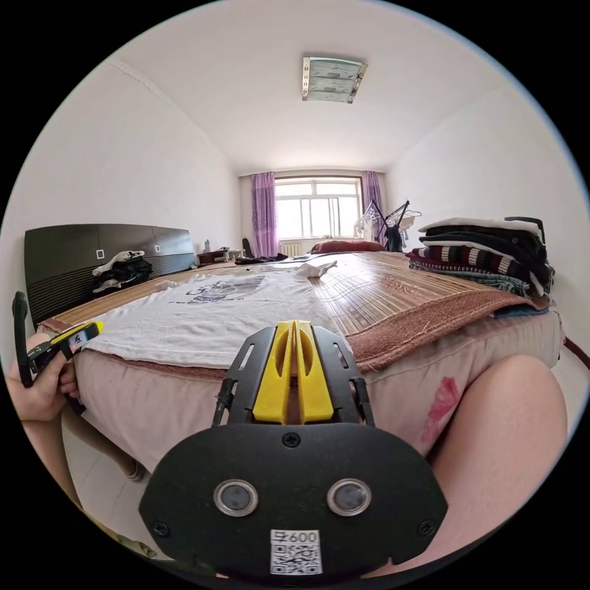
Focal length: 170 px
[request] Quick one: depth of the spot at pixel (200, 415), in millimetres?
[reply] 123
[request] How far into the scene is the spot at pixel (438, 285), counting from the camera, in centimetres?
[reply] 24.0
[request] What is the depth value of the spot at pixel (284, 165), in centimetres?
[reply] 371.4
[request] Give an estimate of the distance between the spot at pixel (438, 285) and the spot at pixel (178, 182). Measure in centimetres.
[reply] 314.9
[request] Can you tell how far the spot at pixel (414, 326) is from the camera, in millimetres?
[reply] 161
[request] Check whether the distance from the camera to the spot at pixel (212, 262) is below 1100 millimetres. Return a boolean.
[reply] False
